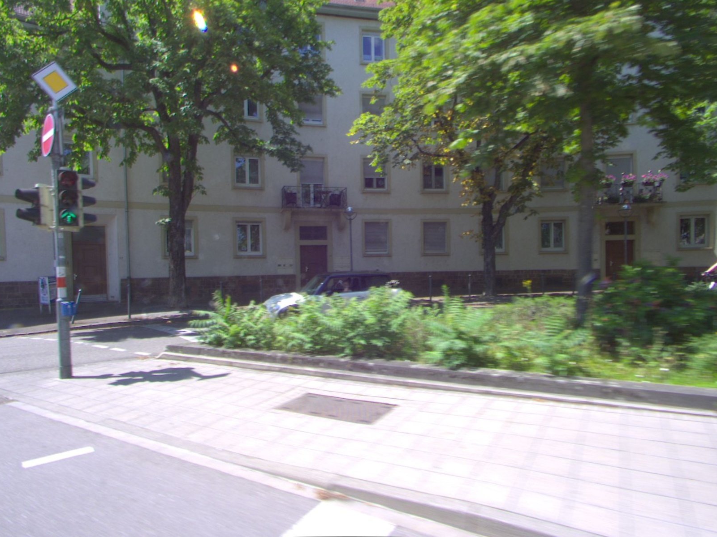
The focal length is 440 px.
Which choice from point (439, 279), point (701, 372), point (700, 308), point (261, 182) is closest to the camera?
point (701, 372)

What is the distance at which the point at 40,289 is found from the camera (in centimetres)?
1638

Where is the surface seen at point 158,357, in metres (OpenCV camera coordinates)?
(-3.60, 1.54, 7.79)

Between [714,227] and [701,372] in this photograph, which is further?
[714,227]

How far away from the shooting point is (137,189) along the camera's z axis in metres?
18.2

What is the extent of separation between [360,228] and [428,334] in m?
15.7

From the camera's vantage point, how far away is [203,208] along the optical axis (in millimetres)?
19375

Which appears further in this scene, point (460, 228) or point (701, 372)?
point (460, 228)

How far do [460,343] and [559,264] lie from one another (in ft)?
63.1

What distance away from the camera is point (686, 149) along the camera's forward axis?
7208 millimetres

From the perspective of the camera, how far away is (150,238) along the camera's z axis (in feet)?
60.5

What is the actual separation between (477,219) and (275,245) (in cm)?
1022

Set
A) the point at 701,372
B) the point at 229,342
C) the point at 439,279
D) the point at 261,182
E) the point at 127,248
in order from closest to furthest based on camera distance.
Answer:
the point at 701,372 → the point at 229,342 → the point at 127,248 → the point at 261,182 → the point at 439,279

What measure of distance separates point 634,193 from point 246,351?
866 inches

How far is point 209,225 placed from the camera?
1948 centimetres

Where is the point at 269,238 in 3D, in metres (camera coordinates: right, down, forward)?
(-4.15, -1.35, 20.50)

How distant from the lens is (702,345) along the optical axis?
4.84 metres

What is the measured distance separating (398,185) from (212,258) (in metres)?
9.56

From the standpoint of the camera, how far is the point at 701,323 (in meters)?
5.79

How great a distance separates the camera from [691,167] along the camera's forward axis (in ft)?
60.7

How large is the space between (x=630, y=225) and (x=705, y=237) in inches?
123

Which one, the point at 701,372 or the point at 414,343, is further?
the point at 414,343

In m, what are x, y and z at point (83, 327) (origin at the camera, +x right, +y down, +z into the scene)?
(-7.95, 1.64, 12.49)
